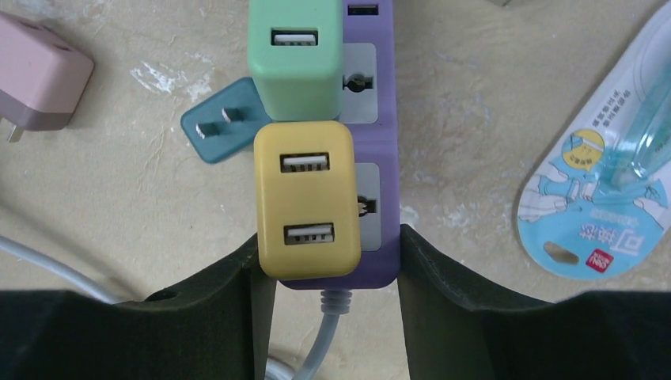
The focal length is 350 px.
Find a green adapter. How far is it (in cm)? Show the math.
Location: (294, 43)
Opposite edges: (248, 60), (343, 60)
Apparent span = 343 − 248 = 95 px
True span ≈ 2.4 cm
Depth = focal length × true span / apparent span = 350 × 2.4 / 95 = 8.8 cm
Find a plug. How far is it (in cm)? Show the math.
Location: (304, 150)
Opposite edges: (304, 122), (311, 278)
Apparent span = √((311 − 304)² + (278 − 122)²) = 156 px
True span ≈ 4.4 cm
Depth = focal length × true span / apparent span = 350 × 4.4 / 156 = 9.9 cm
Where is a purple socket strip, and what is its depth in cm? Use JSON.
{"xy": [369, 28], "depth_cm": 12.6}
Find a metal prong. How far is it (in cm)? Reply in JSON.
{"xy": [17, 131], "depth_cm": 18.9}
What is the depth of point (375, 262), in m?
0.124
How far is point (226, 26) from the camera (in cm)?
18.5
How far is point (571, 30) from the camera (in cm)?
18.1
